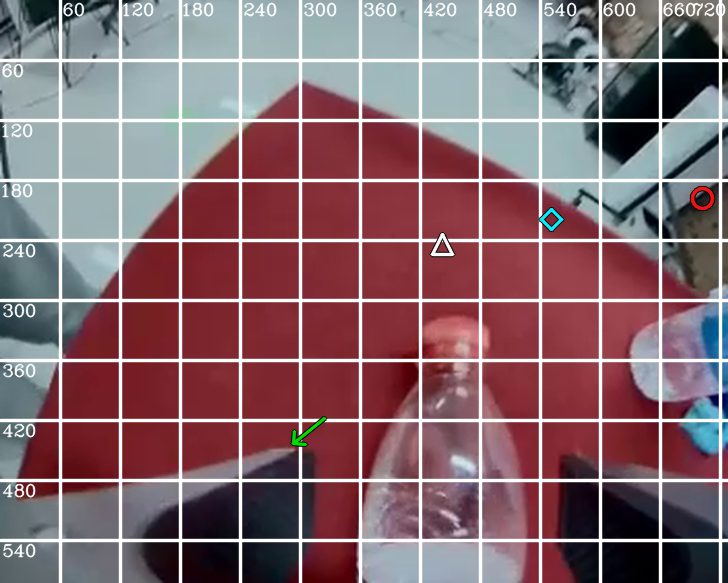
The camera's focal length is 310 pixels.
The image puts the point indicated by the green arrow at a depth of 14.5 cm.
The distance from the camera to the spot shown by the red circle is 99.5 cm.
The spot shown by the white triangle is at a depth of 20.5 cm.
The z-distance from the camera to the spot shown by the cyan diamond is 22.8 cm.
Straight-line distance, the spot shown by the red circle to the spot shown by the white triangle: 189.9 cm.
